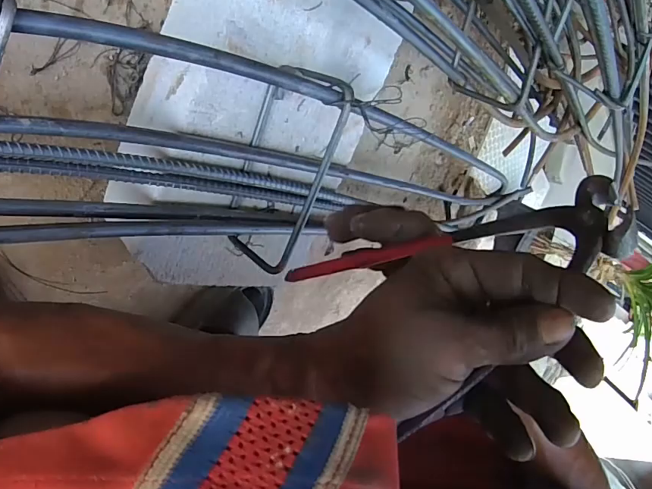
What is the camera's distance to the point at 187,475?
0.269 feet

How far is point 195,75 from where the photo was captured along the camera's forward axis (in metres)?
0.29

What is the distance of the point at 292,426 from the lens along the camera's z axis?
0.312 feet

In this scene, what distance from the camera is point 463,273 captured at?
18.2 centimetres

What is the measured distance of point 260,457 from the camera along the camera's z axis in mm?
88

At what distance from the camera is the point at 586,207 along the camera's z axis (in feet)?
0.59

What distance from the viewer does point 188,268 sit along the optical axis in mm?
363

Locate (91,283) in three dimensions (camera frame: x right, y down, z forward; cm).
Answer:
(-21.3, 3.3, 39.0)

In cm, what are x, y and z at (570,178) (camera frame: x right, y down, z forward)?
(72.9, -21.0, 122.8)

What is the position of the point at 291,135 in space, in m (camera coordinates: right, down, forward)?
(-0.026, -0.089, 0.378)

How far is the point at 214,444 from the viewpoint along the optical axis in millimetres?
88

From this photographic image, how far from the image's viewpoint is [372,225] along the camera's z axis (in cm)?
24.0
